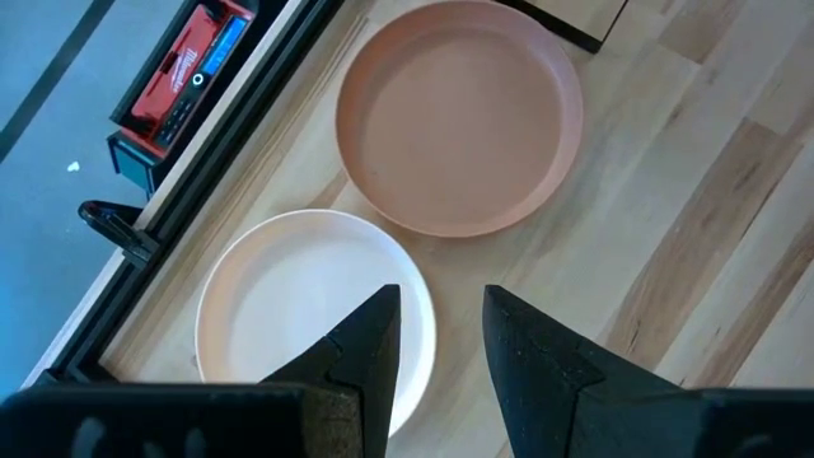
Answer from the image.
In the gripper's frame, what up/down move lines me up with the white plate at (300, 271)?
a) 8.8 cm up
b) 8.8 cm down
b)
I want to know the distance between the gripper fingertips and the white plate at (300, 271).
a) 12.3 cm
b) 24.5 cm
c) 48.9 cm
b)
